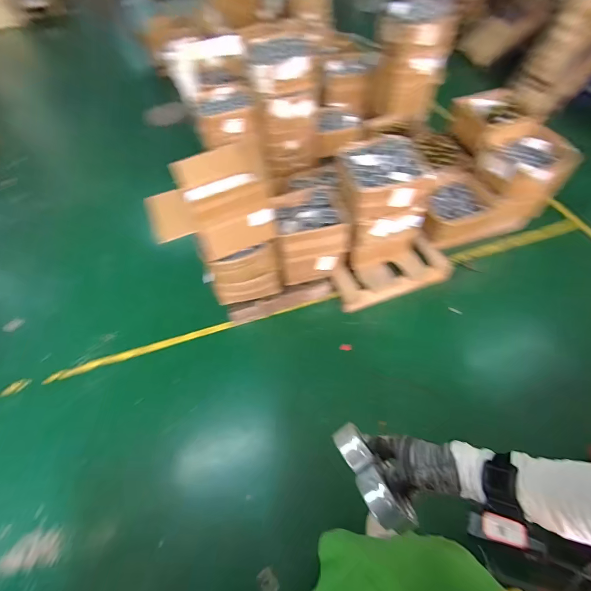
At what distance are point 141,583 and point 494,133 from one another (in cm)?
254.4

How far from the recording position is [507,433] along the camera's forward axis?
181.1cm

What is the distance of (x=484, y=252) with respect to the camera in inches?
75.91

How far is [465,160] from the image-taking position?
167.1cm

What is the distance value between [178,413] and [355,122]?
2.036 metres

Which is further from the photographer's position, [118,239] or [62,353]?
[118,239]

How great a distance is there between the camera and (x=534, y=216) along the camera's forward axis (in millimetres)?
1770

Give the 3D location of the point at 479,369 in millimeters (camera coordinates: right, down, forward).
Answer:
(1177, 476, 2081)

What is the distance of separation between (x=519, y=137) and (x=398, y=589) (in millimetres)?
2020

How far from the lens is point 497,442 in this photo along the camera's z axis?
1842mm

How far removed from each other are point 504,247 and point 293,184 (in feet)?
4.256

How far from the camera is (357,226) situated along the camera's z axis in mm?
1449

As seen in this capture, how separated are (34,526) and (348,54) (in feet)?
10.432

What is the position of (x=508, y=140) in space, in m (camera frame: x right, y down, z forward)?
(1.120, -0.815, 1.712)

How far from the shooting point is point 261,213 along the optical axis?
4.312 ft

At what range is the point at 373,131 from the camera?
2.224 metres

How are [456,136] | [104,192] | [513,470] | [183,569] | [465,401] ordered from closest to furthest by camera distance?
[513,470] → [183,569] → [456,136] → [465,401] → [104,192]

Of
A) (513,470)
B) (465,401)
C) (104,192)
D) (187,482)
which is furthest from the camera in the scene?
(104,192)

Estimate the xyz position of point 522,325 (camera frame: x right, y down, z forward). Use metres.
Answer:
(1.300, 0.174, 1.867)

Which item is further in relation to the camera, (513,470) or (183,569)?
(183,569)

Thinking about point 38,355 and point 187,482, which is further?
point 38,355

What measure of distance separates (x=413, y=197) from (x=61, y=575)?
2.023 m

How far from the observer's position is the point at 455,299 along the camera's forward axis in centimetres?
225.3
